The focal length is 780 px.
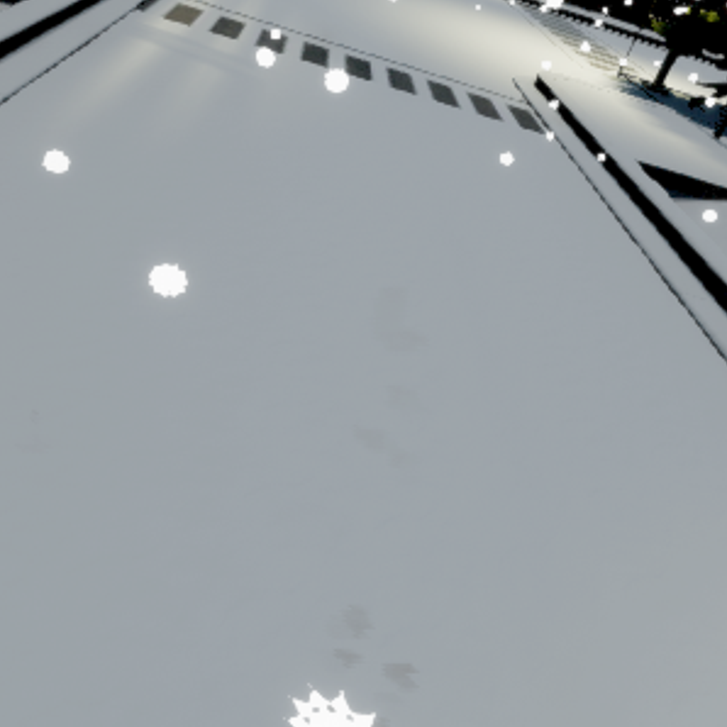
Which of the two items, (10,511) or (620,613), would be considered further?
(620,613)

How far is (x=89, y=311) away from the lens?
4.44 metres

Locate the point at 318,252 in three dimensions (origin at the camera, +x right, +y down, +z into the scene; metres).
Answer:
(-0.37, -0.89, 6.07)

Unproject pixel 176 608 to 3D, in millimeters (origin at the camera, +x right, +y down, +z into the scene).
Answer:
(-741, 946, 3099)

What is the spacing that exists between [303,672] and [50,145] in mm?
4813

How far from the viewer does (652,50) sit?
28532 millimetres

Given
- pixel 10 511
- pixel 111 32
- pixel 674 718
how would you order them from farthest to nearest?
pixel 111 32 → pixel 674 718 → pixel 10 511

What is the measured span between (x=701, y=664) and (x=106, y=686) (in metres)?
2.67

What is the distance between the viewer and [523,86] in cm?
1431

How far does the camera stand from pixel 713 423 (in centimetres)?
588

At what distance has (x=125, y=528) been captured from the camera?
10.9 feet

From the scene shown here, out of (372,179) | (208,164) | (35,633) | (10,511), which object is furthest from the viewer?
(372,179)

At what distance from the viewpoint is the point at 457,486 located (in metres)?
4.29

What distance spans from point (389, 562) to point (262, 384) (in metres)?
1.28

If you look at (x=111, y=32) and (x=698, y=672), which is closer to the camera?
(x=698, y=672)

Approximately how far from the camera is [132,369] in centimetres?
415

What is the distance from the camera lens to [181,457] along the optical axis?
3.75 m

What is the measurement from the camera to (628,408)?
222 inches

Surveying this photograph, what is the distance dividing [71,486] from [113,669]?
0.88m

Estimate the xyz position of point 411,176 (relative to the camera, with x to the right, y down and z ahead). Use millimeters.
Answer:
(485, -2026, 8301)

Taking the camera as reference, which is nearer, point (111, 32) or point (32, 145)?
point (32, 145)

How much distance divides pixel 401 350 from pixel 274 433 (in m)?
1.41

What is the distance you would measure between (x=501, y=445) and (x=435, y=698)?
1.83m
